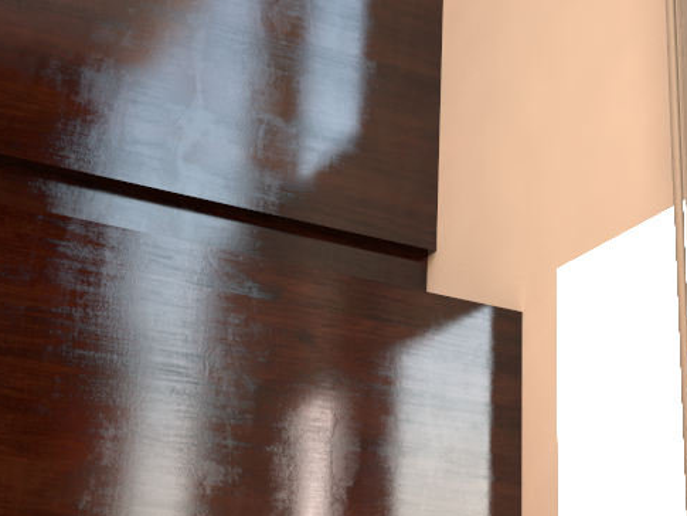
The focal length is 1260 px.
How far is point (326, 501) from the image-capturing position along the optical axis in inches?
141

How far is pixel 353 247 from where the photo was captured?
466 centimetres

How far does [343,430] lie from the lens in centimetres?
366

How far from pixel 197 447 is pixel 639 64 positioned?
5.59ft

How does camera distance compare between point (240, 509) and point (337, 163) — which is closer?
point (240, 509)

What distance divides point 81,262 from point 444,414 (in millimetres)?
1186

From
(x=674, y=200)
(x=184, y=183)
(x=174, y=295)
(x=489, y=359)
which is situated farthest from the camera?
(x=184, y=183)

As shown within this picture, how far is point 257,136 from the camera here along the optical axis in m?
4.55

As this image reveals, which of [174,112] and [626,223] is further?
[174,112]

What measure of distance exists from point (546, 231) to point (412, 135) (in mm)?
972

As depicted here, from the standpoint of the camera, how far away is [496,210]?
172 inches

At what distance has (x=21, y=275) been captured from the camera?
11.1ft

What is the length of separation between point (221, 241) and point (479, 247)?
0.91 m

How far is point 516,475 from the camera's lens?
12.7ft

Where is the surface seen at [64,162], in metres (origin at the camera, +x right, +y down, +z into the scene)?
(-0.94, -0.32, 4.20)

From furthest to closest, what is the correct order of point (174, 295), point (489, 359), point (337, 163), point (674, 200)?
1. point (337, 163)
2. point (489, 359)
3. point (174, 295)
4. point (674, 200)

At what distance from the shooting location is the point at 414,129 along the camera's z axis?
191 inches

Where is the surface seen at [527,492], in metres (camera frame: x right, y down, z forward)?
(0.56, 0.72, 3.83)

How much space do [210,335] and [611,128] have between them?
1352 millimetres

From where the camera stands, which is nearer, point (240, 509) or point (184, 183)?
point (240, 509)

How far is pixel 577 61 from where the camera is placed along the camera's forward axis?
13.4 ft

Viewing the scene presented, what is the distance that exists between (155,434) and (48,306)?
45 cm

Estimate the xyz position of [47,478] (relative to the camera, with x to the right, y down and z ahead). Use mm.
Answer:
(-777, 578, 3254)
